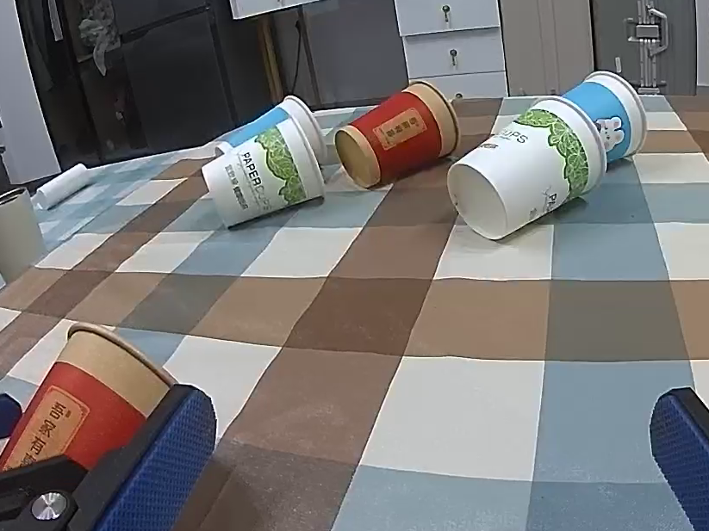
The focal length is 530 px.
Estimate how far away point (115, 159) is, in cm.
241.9
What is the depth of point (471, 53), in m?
1.746
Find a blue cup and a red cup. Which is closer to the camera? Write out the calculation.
Blue cup: pixel (606, 97), depth ≈ 37.2 cm
Red cup: pixel (401, 136), depth ≈ 41.3 cm
Compare the depths: 37.2 < 41.3
Closer: blue cup
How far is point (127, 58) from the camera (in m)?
1.941
